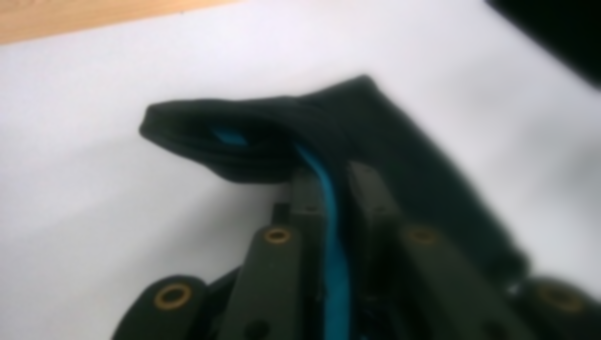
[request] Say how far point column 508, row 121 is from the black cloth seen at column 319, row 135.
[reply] approximately 0.293 m
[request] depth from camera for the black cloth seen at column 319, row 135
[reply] approximately 0.098 m
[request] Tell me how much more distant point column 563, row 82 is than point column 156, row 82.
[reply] approximately 0.133 m
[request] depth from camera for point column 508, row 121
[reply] approximately 0.305 m
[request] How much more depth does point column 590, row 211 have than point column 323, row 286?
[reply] approximately 0.187 m
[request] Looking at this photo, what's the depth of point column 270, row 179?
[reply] approximately 0.116 m
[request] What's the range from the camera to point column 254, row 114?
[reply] approximately 0.097 m
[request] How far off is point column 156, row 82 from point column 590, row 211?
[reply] approximately 0.378 m
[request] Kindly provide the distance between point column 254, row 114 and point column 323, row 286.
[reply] approximately 0.055 m
